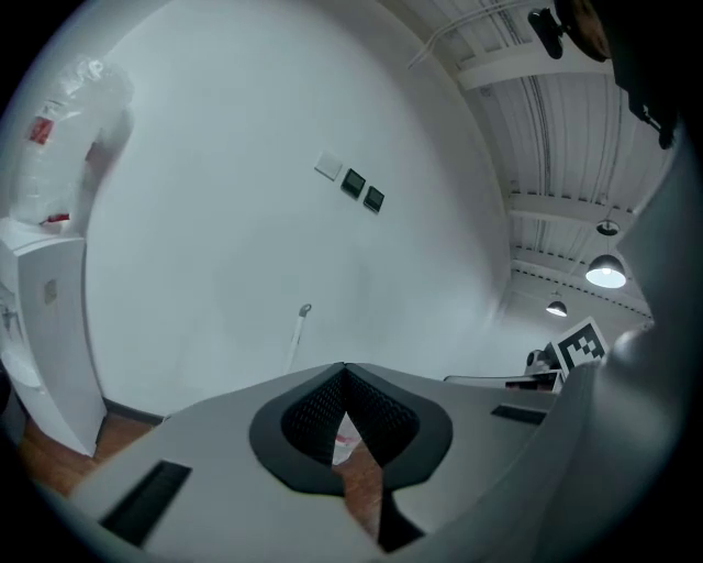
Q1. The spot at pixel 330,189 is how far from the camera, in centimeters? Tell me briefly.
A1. Around 57.4 cm.

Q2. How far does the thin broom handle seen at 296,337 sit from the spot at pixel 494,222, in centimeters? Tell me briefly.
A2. Best guess: 266.6 cm.

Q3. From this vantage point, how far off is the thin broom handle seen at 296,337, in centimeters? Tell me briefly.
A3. Around 65.4 cm.

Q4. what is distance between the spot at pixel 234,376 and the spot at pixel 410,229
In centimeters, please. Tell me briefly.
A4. Roughly 110.0 cm.

